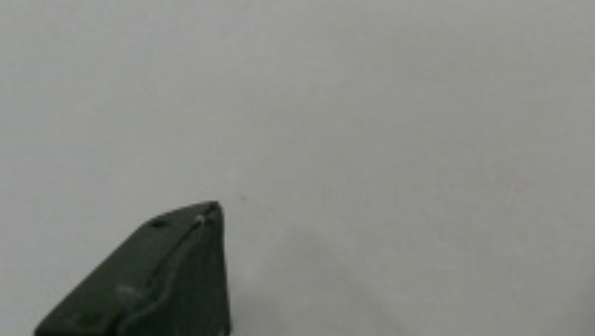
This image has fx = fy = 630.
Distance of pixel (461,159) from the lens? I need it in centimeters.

Somewhere near 12.3 centimeters.

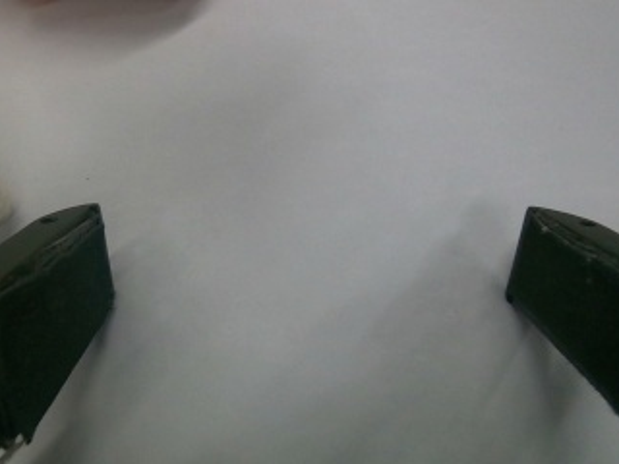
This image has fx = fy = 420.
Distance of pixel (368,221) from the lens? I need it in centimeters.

Somewhere near 10.7 centimeters.

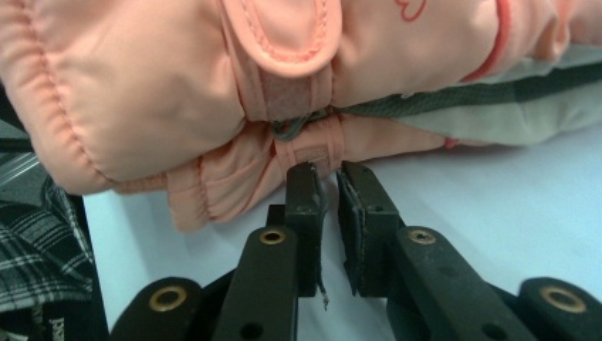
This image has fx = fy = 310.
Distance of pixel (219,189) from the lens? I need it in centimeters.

Somewhere near 9.7 centimeters.

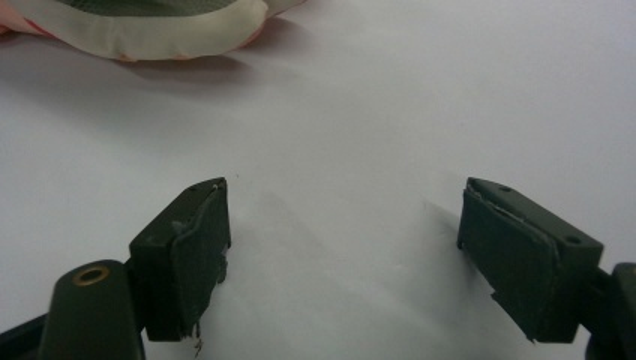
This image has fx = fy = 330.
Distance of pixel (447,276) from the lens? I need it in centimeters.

Somewhere near 10.5 centimeters.

